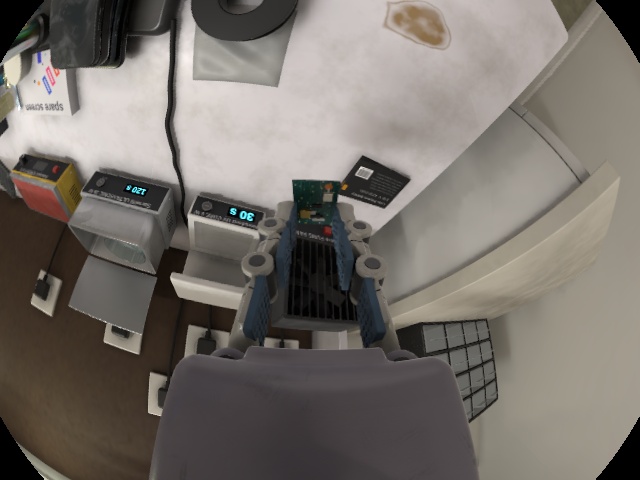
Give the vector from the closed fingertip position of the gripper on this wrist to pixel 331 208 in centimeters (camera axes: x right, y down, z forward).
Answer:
(1.1, -1.6, 1.4)

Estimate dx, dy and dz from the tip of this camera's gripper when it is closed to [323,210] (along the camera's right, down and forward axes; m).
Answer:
(0.006, -0.014, 0.016)

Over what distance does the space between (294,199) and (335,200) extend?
2.8cm

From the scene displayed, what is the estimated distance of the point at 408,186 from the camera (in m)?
0.287

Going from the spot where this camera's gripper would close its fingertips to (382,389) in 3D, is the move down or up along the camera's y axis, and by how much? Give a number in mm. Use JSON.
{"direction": "down", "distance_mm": 40}

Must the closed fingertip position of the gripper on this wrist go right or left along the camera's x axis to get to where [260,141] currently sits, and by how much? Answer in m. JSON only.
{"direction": "left", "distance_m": 0.064}

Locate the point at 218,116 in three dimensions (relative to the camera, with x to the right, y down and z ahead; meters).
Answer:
(-0.109, -0.133, 0.193)

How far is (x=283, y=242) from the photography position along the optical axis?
0.109m

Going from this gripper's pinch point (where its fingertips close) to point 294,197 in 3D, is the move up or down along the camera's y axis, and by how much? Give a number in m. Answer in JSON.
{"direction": "up", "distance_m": 0.022}

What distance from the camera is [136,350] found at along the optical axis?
26.7cm

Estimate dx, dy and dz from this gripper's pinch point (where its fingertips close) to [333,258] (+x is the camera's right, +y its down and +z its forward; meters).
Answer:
(0.026, 0.037, 0.222)

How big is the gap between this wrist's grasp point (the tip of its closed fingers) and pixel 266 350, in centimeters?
9.5

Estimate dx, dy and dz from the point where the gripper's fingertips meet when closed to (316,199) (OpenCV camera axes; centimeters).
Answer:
(0.1, -2.1, 0.6)

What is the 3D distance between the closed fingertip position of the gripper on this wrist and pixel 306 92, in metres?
0.143

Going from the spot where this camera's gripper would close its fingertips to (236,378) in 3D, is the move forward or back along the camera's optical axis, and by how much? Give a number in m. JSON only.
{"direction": "back", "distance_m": 0.099}

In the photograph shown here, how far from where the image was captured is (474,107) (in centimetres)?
17.5

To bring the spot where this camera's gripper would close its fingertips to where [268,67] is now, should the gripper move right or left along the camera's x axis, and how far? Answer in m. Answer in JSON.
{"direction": "left", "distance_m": 0.043}

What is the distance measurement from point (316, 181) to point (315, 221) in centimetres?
4.2

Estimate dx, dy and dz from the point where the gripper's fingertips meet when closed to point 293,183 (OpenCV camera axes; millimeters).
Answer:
(-13, -29, -7)

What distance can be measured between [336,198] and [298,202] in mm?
26
